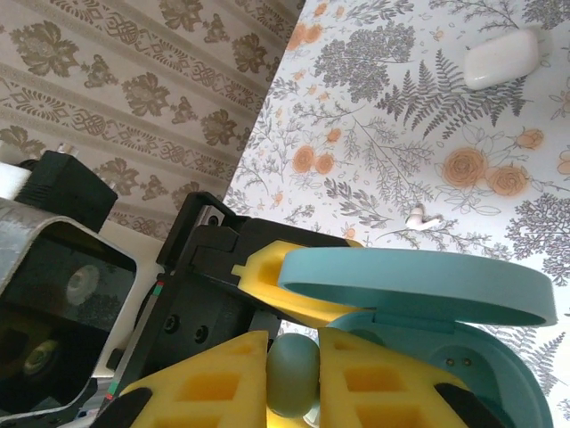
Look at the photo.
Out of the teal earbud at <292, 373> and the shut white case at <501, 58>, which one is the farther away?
The shut white case
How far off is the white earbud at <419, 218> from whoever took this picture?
35.1 cm
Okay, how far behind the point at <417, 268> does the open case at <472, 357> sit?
2.3 cm
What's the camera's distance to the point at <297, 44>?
55.4 cm
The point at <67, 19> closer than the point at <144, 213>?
Yes
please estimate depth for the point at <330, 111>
47.3 cm
